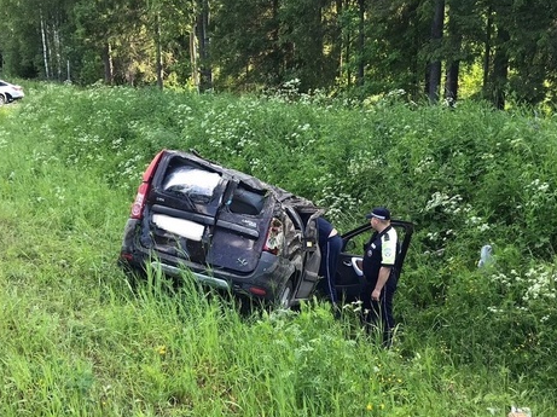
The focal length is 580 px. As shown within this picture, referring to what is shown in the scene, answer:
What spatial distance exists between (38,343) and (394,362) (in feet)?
8.94

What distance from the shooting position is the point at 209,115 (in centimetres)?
1242

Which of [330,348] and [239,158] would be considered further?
[239,158]

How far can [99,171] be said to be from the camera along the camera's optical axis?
11660 millimetres

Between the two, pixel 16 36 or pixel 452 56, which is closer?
pixel 452 56

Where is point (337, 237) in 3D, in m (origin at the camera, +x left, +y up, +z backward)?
(-0.67, -0.33, -6.59)

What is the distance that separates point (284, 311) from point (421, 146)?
4575mm

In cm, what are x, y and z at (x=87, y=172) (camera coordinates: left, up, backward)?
(375, 70, -1150)

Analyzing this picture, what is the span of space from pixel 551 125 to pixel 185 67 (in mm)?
25610

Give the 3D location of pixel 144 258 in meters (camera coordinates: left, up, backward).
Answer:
(1.29, -0.48, -5.59)

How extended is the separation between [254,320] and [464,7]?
501 inches

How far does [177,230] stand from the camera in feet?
18.4

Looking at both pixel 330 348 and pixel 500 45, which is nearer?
pixel 330 348

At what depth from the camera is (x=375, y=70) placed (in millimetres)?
20120

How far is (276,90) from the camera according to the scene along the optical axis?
1870 centimetres

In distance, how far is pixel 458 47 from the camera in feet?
50.5

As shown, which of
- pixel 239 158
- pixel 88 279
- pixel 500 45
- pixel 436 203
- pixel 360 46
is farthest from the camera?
pixel 360 46

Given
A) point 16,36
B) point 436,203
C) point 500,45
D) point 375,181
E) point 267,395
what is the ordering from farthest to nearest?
point 16,36, point 500,45, point 375,181, point 436,203, point 267,395

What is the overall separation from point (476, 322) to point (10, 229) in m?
6.05

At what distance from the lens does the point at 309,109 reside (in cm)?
1165

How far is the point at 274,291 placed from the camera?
5.42 meters

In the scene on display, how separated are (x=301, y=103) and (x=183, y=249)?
7470mm

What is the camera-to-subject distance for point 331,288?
6237mm
